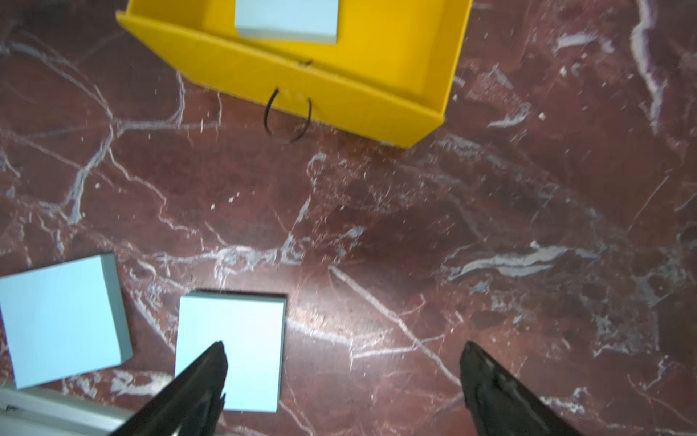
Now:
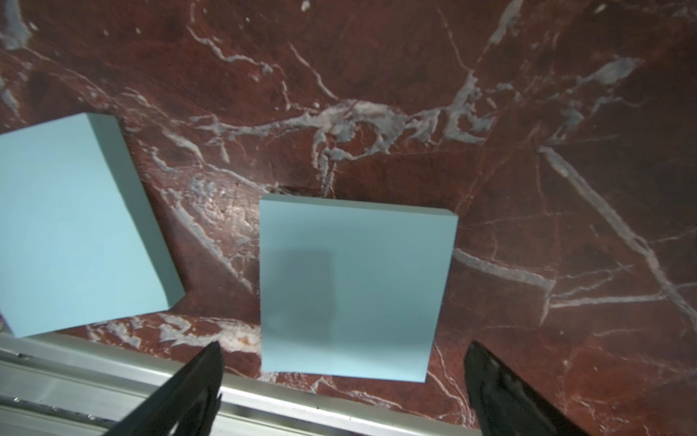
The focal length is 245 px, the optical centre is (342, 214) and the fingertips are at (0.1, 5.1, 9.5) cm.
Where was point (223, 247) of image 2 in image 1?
[160, 324]
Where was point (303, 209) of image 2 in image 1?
[207, 301]
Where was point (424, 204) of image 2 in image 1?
[273, 296]
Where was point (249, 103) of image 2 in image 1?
[183, 247]
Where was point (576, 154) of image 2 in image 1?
[347, 269]
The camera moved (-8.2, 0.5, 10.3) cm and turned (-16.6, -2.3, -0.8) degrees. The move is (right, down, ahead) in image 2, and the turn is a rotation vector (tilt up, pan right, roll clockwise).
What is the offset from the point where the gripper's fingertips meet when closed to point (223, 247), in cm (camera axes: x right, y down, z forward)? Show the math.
Same point in image 1: (160, 324)
Lens distortion: small
With the camera's turn undone = (160, 324) rotated by (16.6, 2.3, 0.8) degrees = (187, 243)
Shift in x = 187 - 223 = -36 px
Pixels from centre = 187 - 342 = -155 px
Depth = (focal length * move right - pixels from centre * move ahead) / shift = (245 * (-8.2) - (-155) * 10.3) / (-36) = (-2009 - (-1596.5)) / (-36) = -412.5 / (-36) = 11.5 cm
Right of the camera ~ -5.6 cm
Down from the camera ~ 1.4 cm
Offset = (right, down, depth) - fingertips = (-5.6, 1.4, 11.5) - (0.1, 5.1, 9.5) = (-5.7, -3.7, 2.0) cm
Would the fingertips close on that exact spot? no
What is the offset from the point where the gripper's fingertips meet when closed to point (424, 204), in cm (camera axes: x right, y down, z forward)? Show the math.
Same point in image 1: (273, 296)
Lens distortion: small
With the camera's turn undone = (273, 296) rotated by (16.6, 2.3, 0.8) degrees = (286, 221)
Shift in x = 286 - 424 = -138 px
Pixels from centre = 286 - 342 = -56 px
Depth = (focal length * move right - pixels from centre * move ahead) / shift = (245 * (-8.2) - (-56) * 10.3) / (-138) = (-2009 - (-576.8)) / (-138) = -1432.2 / (-138) = 10.4 cm
Right of the camera = (x - centre x) * depth / focal length = (424 - 342) * 10.4 / 245 = 3.5 cm
Down from the camera = (y - centre y) * depth / focal length = (204 - 214) * 10.4 / 245 = -0.4 cm
Offset = (right, down, depth) - fingertips = (3.5, -0.4, 10.4) - (0.1, 5.1, 9.5) = (3.4, -5.5, 0.9) cm
Would the fingertips close on that exact spot? no
